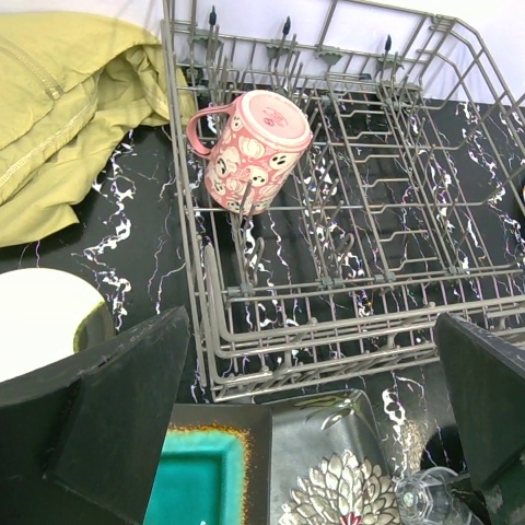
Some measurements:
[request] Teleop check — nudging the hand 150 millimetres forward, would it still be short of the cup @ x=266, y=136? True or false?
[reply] true
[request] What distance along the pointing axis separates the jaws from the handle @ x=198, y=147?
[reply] 359 millimetres
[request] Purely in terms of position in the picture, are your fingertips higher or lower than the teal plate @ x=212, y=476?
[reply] higher
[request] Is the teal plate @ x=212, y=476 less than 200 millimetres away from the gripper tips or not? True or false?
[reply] false
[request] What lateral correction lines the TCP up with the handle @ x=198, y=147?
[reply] left: 147 millimetres
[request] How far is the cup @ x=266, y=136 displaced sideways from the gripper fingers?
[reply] left: 53 millimetres
